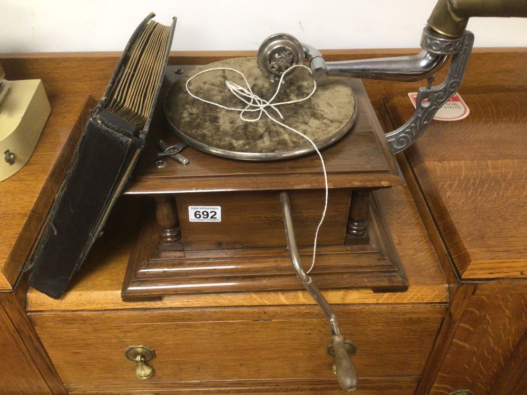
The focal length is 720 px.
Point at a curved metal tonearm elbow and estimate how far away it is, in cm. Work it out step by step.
Location: (377, 67)
Edge pixels: (310, 66), (442, 67)
Size in pixels = sqrt((442 - 310)**2 + (67 - 66)**2) = 132 px
Actual size ~ 18.1 cm
Depth = focal length * actual size / size in pixels = 720 * 18.1 / 132 = 98.7 cm
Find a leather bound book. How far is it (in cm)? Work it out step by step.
Location: (103, 159)
Edge pixels: (44, 292), (174, 18)
Size in pixels = sqrt((174 - 44)**2 + (292 - 18)**2) = 303 px
Actual size ~ 37.3 cm
Depth = focal length * actual size / size in pixels = 720 * 37.3 / 303 = 88.6 cm
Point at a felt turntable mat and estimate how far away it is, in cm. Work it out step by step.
Location: (263, 131)
Edge pixels: (165, 109), (355, 116)
Size in pixels = sqrt((355 - 165)**2 + (116 - 109)**2) = 190 px
Actual size ~ 25.1 cm
Depth = focal length * actual size / size in pixels = 720 * 25.1 / 190 = 95.1 cm
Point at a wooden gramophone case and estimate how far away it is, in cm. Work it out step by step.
Location: (261, 216)
Edge pixels: (140, 230), (404, 182)
Size in pixels = sqrt((404 - 140)**2 + (230 - 182)**2) = 268 px
Actual size ~ 35.7 cm
Depth = focal length * actual size / size in pixels = 720 * 35.7 / 268 = 95.9 cm
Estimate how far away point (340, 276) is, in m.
0.97
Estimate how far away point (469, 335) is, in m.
1.00
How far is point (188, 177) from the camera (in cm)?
89.4
